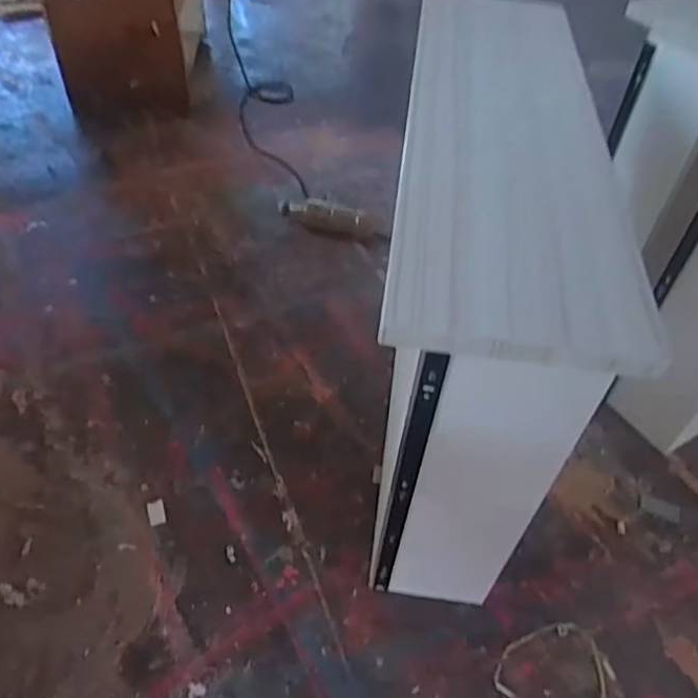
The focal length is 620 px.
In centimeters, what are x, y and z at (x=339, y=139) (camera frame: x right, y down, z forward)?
(-2.4, -52.7, 158.2)

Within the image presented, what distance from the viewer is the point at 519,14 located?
820 millimetres

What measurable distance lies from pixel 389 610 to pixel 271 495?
22.8 cm

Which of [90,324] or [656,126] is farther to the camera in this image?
[90,324]

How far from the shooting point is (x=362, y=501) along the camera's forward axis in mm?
864

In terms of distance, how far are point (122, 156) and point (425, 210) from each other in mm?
1219

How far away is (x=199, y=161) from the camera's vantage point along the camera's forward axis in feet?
4.933

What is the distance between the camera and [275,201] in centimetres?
134.3

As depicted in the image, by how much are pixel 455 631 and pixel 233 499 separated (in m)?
0.344

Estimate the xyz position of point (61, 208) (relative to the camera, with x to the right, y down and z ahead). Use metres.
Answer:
(-0.617, -0.301, 1.350)

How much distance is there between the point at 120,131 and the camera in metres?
1.564

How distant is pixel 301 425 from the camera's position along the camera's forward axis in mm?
961

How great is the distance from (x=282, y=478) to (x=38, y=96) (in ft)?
4.628

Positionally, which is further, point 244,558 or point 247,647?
point 244,558

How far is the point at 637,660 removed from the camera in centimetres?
74.7

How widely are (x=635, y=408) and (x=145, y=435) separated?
75.8cm

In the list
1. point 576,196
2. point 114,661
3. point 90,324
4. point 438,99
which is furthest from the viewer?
point 90,324

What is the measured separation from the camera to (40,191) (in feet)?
4.569

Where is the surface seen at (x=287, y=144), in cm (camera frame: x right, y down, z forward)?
(-15.4, -50.8, 156.7)

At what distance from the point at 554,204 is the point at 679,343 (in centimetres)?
49.2

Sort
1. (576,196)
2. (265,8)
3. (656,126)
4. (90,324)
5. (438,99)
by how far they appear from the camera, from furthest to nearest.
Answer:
(265,8) → (90,324) → (656,126) → (438,99) → (576,196)

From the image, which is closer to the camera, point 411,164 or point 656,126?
point 411,164

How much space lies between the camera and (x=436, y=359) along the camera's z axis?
18.10 inches
